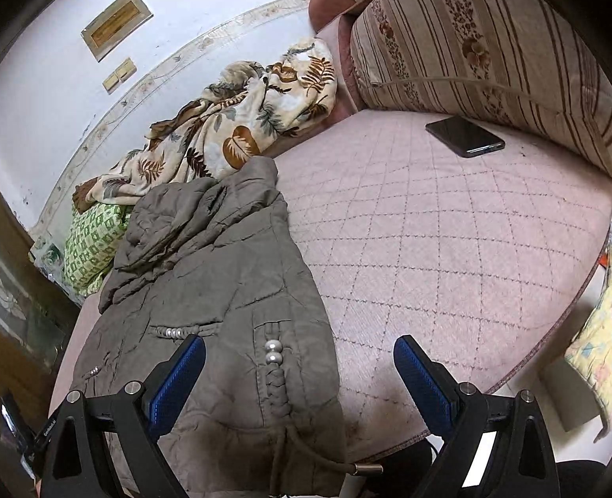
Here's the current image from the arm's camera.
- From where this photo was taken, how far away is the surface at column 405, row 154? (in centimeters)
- Depth: 32.4 cm.
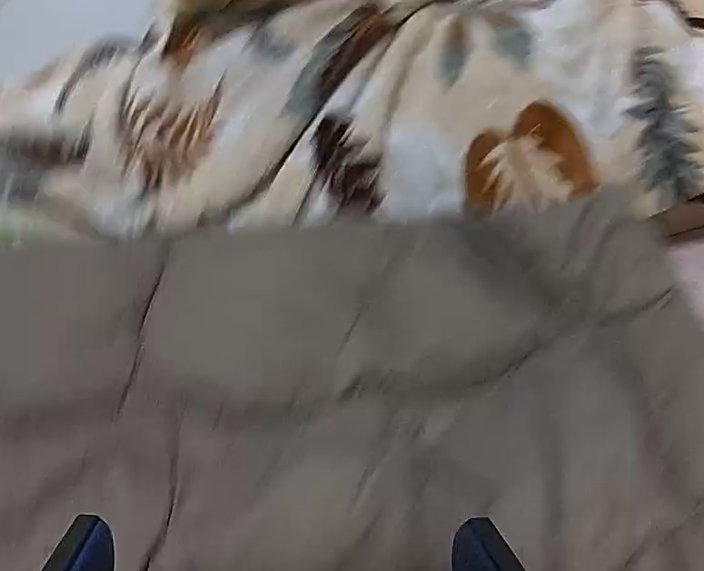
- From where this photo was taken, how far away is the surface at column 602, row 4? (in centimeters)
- Depth: 39.0 cm.
